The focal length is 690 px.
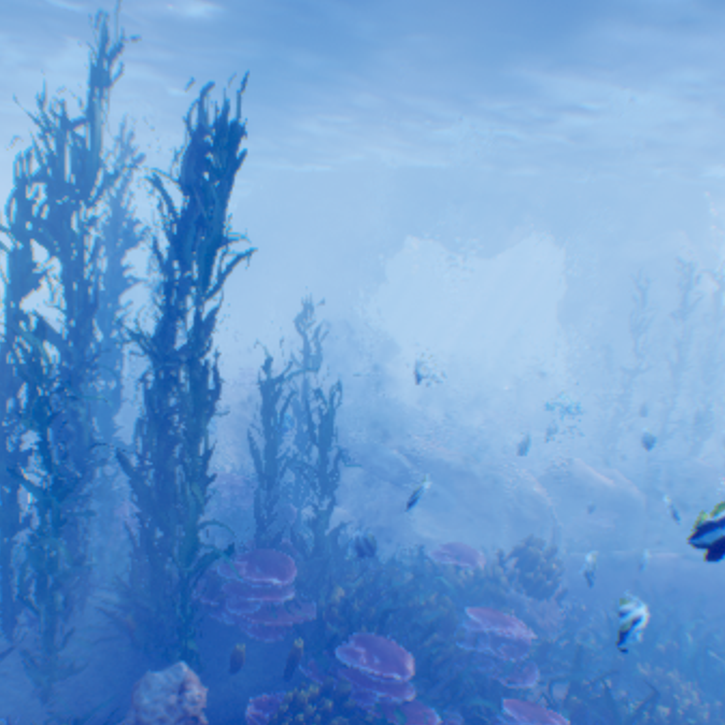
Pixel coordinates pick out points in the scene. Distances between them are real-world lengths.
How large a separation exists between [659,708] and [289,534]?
627 cm

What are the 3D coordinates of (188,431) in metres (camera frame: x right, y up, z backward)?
(-2.20, -0.89, -8.37)

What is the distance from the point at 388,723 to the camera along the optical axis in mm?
8395

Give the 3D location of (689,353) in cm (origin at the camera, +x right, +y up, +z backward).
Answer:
(1226, 4, -2826)

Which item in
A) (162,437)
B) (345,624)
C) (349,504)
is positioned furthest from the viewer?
(349,504)

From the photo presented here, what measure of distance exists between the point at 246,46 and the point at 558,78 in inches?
351

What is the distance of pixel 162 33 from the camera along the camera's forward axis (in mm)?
19939

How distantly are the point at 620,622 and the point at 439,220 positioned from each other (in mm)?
32410

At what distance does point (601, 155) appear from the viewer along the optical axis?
30797 mm

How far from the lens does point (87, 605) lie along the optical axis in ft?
33.9

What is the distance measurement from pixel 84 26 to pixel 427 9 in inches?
371

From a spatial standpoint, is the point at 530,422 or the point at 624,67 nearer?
the point at 624,67

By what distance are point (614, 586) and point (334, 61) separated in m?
16.1

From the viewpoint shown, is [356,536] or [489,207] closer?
[356,536]

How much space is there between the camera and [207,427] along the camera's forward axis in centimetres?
1554

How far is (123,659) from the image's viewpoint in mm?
9028

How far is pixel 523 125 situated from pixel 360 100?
6.14m

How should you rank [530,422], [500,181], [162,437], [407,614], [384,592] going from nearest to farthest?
1. [162,437]
2. [407,614]
3. [384,592]
4. [500,181]
5. [530,422]

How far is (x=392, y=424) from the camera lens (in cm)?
2888

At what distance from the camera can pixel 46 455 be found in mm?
7817

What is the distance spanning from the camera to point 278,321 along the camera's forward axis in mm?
39859

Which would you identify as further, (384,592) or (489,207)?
(489,207)

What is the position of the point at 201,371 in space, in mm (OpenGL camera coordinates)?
(-2016, -143, -8384)
